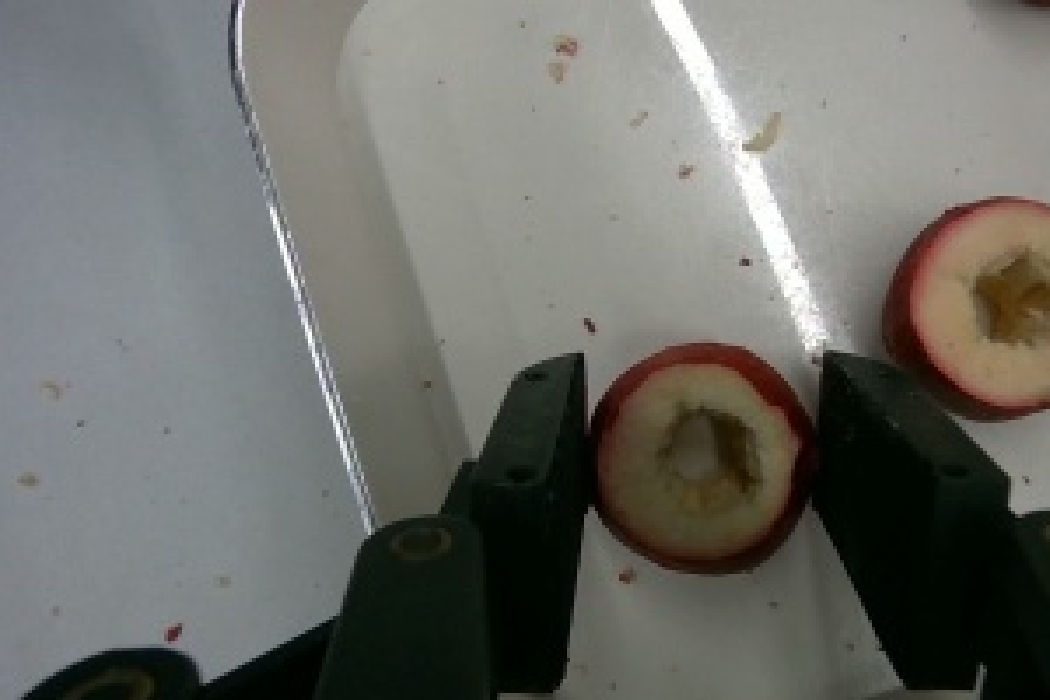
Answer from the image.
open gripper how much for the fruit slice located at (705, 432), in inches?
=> Something like 0.9 in.
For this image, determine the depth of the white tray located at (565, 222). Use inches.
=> It's about 4.7 in away.
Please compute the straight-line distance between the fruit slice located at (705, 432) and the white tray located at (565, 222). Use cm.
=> About 4.9 cm apart.
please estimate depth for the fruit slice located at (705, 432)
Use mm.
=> Estimated at 86 mm.
